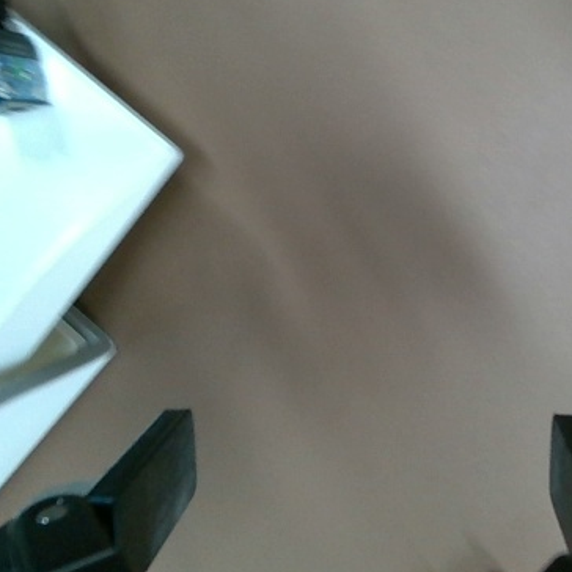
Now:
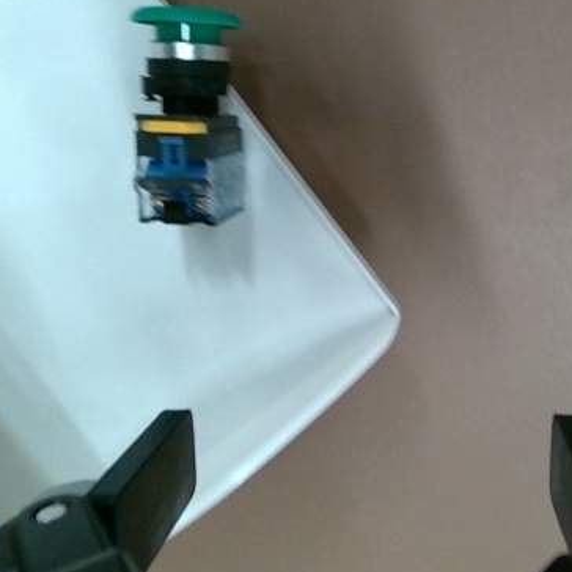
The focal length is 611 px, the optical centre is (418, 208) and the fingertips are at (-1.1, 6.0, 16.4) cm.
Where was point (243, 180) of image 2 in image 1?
[42, 82]
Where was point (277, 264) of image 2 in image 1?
[85, 140]
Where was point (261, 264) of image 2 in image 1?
[73, 143]
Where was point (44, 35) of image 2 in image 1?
out of view
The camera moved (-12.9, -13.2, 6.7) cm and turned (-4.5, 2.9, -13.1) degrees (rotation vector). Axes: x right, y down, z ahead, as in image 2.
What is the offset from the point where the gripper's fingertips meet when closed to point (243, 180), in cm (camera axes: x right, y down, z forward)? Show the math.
Match in image 1: (42, 82)
Lens distortion: small
With the camera's turn undone = (42, 82) rotated by (4.5, -2.9, 13.1) degrees = (35, -65)
Parallax in y = -65 - 180 = -245 px
Pixels from centre = -65 - 208 = -273 px
Depth = (focal length * move down - pixels from centre * move ahead) / parallax = (611 * (-13.2) - (-273) * 6.7) / (-245) = (-8065.2 - (-1829.1)) / (-245) = -6236.1 / (-245) = 25.5 cm
Right of the camera = (x - centre x) * depth / focal length = (243 - 418) * 25.5 / 611 = -7.3 cm
Down from the camera = (y - centre y) * depth / focal length = (180 - 208) * 25.5 / 611 = -1.2 cm
From the fingertips = (right, down, depth) - fingertips = (-7.3, -1.2, 25.5) - (-1.1, 6.0, 16.4) = (-6.2, -7.2, 9.1) cm
Between the fingers? no
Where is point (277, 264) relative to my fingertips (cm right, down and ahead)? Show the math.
Match in image 1: (85, 140)
Lens distortion: small
With the camera's turn undone = (85, 140) rotated by (4.5, -2.9, 13.1) degrees = (69, 7)
Parallax in y = 7 - 264 = -257 px
Pixels from centre = 7 - 208 = -201 px
Depth = (focal length * move down - pixels from centre * move ahead) / parallax = (611 * (-13.2) - (-201) * 6.7) / (-257) = (-8065.2 - (-1346.7)) / (-257) = -6718.5 / (-257) = 26.1 cm
Right of the camera = (x - centre x) * depth / focal length = (277 - 418) * 26.1 / 611 = -6.0 cm
Down from the camera = (y - centre y) * depth / focal length = (264 - 208) * 26.1 / 611 = 2.4 cm
From the fingertips = (right, down, depth) - fingertips = (-6.0, 2.4, 26.1) - (-1.1, 6.0, 16.4) = (-4.9, -3.6, 9.7) cm
Between the fingers? no
